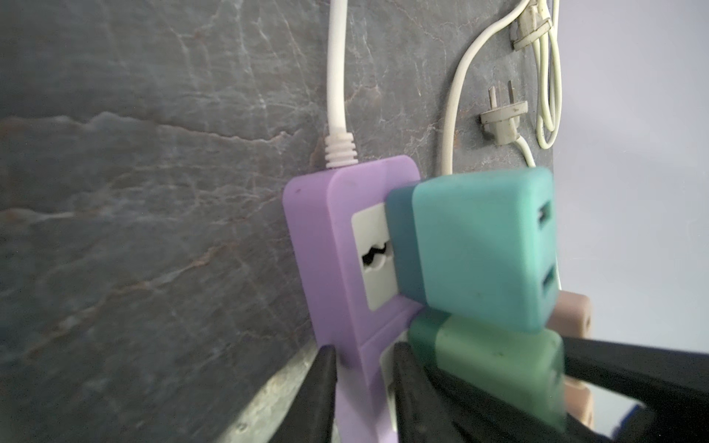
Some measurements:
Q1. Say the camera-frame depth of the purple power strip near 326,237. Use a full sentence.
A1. The purple power strip near 326,237 sits 8.0 centimeters from the camera.

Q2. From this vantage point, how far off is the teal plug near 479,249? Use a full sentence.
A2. In camera coordinates, the teal plug near 479,249 has a depth of 6.7 centimeters.

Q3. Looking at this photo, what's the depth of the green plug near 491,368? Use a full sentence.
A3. The green plug near 491,368 has a depth from the camera of 7.4 centimeters.

